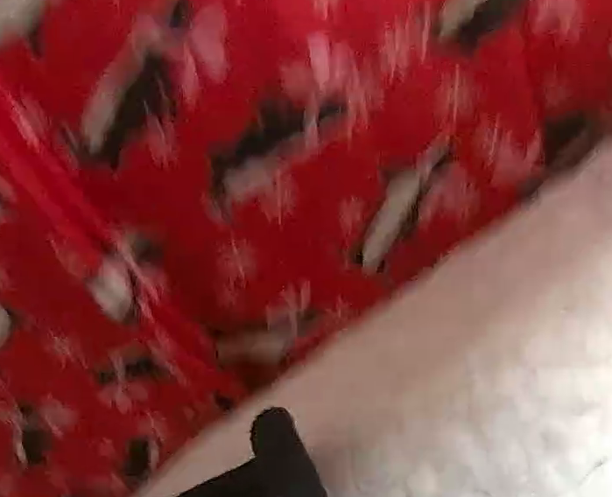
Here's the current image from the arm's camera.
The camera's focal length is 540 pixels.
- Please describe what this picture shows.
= The picture shows a blurred view of red fabric with a pattern of dark, pale and pinkish shapes beside a pale surface, with a black gripper part at the bottom edge.
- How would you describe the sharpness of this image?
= The image is noticeably blurred, with streaks that suggest motion.
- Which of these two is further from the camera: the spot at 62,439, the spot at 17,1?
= spot at 62,439
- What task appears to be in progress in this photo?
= The task appears to involve handling a piece of patterned fabric, although the exact action is unclear.
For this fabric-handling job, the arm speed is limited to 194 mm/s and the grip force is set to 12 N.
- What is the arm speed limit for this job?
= The arm speed limit is 194 mm/s.
